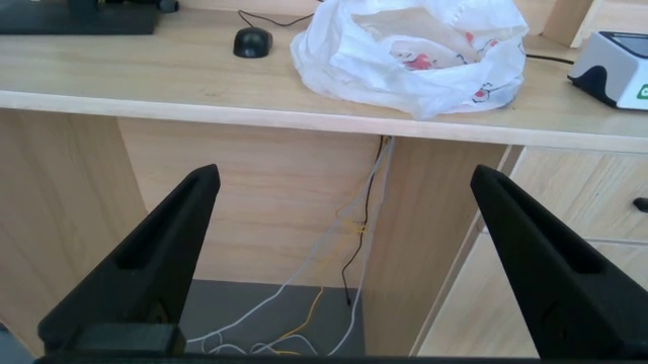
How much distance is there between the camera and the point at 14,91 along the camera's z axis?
1.035ft

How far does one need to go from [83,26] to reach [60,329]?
24.09 inches

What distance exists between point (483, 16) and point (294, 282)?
1.043 meters

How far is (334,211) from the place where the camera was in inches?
40.31

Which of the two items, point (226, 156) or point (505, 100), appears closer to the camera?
point (505, 100)

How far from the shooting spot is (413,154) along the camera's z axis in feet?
2.263

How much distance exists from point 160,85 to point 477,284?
508 millimetres

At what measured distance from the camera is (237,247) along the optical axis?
45.31 inches

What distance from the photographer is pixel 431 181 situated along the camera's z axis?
594mm

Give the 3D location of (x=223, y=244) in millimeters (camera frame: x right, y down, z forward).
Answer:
(-338, 185, 1144)

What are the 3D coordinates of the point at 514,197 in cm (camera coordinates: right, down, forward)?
(6.6, 0.2, 11.3)

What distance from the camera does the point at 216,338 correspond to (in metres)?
1.098

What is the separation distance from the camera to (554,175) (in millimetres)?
366

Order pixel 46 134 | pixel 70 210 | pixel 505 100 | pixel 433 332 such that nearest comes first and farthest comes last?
pixel 505 100, pixel 433 332, pixel 46 134, pixel 70 210

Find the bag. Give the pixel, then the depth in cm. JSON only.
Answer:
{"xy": [415, 51], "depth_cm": 50.1}

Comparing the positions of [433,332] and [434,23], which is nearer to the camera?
[434,23]

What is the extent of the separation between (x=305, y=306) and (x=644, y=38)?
107.9 cm

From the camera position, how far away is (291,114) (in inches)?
12.57
